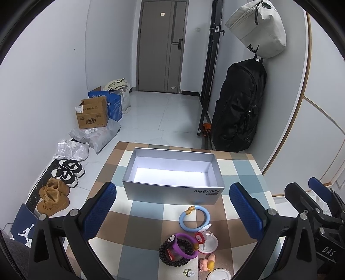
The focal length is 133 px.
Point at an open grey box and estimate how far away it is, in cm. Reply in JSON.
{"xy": [172, 191], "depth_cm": 21.9}
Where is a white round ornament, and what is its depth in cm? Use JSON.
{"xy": [207, 239], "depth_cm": 18.4}
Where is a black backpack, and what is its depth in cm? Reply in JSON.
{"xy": [237, 107], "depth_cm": 45.6}
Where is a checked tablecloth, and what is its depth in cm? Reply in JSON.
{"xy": [142, 247], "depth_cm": 16.9}
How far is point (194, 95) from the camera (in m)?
2.37
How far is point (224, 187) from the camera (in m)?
0.21
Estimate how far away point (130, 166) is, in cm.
25.5
